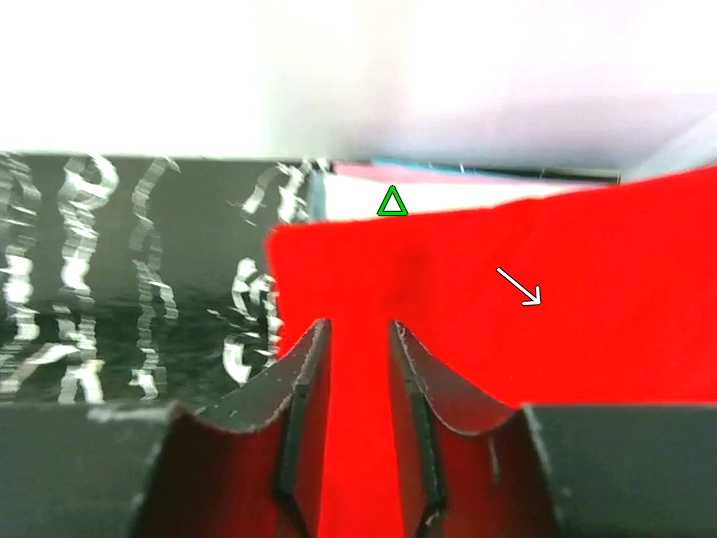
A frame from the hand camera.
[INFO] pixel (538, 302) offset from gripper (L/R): Right: 7.4 centimeters
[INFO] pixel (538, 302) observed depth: 18.0 centimeters
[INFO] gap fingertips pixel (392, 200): 8.0 centimeters
